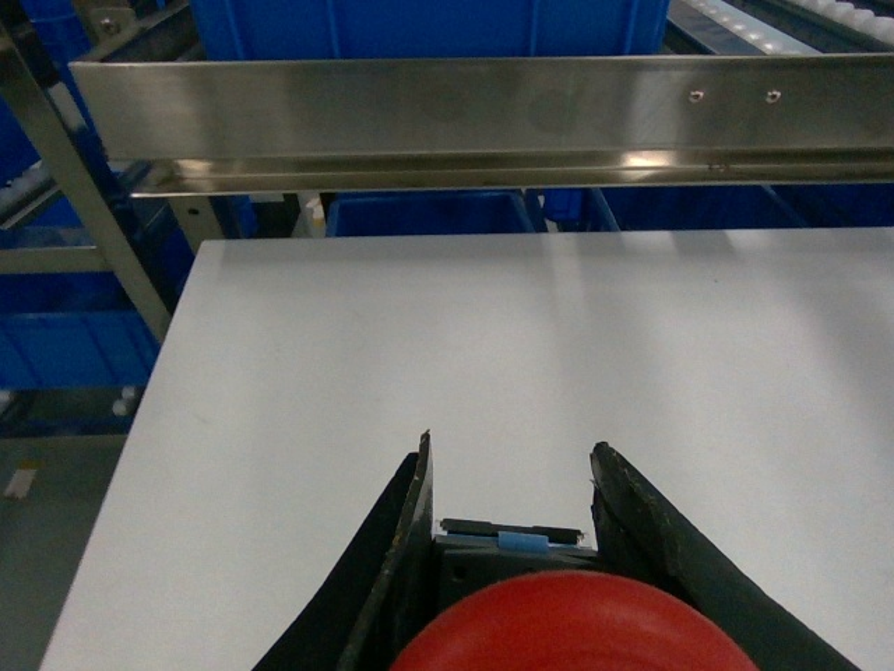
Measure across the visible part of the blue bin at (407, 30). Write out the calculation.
Physical size ≈ 31.3 cm
Edge pixels: (199, 30), (662, 30)
Size in the image = 662 - 199 = 463 px
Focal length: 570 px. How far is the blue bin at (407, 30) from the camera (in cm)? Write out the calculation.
Depth = focal length · physical size / size in the image = 570 · 31.3 / 463 = 38.5 cm
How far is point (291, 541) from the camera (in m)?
0.342
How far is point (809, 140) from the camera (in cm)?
41.3
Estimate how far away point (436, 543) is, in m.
0.093
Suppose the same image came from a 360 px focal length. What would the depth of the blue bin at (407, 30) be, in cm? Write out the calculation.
Depth = focal length · physical size / size in the image = 360 · 31.3 / 463 = 24.3 cm
